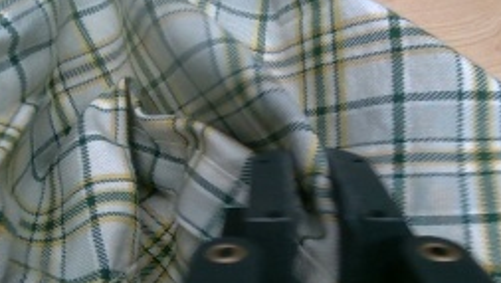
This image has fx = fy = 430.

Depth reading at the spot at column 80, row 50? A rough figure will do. Around 6 inches.
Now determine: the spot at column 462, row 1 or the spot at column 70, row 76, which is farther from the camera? The spot at column 462, row 1.
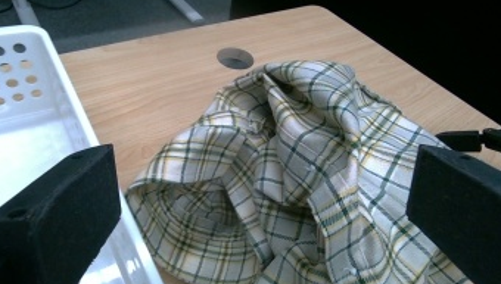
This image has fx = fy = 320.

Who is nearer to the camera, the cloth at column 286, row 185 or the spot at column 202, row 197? The cloth at column 286, row 185.
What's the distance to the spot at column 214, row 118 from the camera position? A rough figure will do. Around 9 inches.
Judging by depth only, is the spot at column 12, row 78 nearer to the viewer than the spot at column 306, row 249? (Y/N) N.
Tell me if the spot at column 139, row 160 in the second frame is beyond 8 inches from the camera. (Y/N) Y.
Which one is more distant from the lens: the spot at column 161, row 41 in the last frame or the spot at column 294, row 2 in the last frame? The spot at column 294, row 2 in the last frame.
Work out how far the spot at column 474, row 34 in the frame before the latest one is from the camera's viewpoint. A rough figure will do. Around 10 inches.
